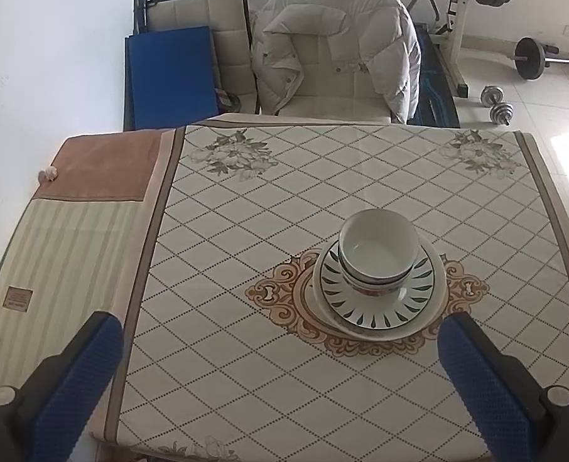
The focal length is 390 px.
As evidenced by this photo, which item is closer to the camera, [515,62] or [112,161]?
[112,161]

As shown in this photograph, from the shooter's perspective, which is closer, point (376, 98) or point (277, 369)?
point (277, 369)

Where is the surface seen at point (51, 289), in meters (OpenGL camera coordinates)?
(-0.460, -0.123, -0.657)

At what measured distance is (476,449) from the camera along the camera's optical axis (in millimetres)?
454

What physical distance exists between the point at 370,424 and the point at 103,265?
54.8 cm

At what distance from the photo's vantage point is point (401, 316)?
1.819 feet

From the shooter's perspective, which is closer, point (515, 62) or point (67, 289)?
point (67, 289)

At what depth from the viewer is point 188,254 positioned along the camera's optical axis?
68.3cm

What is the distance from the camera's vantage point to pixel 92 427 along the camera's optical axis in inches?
19.99

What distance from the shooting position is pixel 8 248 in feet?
2.337

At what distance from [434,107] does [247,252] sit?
1472mm

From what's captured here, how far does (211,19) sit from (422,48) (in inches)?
51.48

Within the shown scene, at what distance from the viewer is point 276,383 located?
21.51 inches

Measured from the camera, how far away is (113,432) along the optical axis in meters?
0.504

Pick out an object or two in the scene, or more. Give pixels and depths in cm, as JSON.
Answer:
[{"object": "nested bowls", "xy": [376, 252], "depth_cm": 54.9}, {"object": "striped mat", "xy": [68, 257], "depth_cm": 69.6}, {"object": "smaller plate", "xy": [376, 306], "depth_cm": 57.7}, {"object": "plain white plate", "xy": [435, 300], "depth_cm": 54.4}, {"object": "orange ornamental medallion", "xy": [465, 284], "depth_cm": 60.7}]

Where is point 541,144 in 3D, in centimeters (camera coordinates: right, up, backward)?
(141.5, 44.4, -173.0)

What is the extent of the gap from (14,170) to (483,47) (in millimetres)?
2802

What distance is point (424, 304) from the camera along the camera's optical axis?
541 mm
